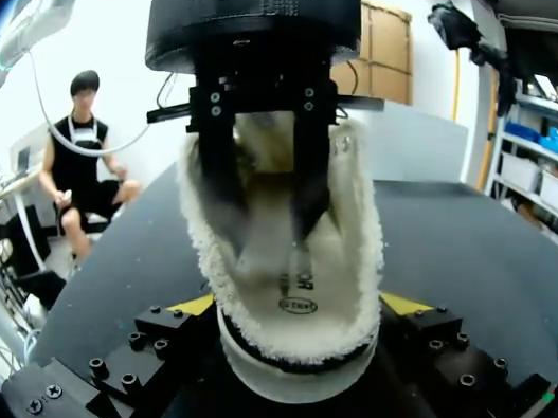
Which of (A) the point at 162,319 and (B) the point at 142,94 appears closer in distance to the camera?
(A) the point at 162,319

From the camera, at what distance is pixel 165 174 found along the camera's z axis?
1.297 ft

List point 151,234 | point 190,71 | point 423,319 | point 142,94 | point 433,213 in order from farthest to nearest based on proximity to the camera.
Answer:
point 142,94 → point 433,213 → point 151,234 → point 190,71 → point 423,319

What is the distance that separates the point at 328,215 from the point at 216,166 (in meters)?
0.067

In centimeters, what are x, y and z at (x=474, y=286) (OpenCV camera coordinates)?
(15.8, 6.2, 12.2)

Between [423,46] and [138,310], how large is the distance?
213.9 centimetres

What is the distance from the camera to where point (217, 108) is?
0.100 metres

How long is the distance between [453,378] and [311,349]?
0.049 m

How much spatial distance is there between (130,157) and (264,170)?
1771mm

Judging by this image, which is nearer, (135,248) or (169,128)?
(135,248)

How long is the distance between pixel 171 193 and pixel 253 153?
0.219 m

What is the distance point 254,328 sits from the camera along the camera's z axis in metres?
0.075

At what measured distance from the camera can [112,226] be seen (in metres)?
0.209

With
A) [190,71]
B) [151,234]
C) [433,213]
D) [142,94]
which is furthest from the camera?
[142,94]

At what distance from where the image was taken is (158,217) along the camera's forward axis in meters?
0.233

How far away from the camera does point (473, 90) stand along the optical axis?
4.074ft

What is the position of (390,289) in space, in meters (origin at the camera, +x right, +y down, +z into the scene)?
(0.076, 0.056, 0.135)

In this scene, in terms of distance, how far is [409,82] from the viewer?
4.236ft

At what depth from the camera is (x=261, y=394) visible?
66 millimetres

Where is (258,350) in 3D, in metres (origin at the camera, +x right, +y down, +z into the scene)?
(-0.008, 0.050, 0.069)

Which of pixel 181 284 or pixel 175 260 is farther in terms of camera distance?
pixel 175 260

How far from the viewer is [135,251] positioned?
171mm

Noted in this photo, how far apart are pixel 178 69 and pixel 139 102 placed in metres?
1.715
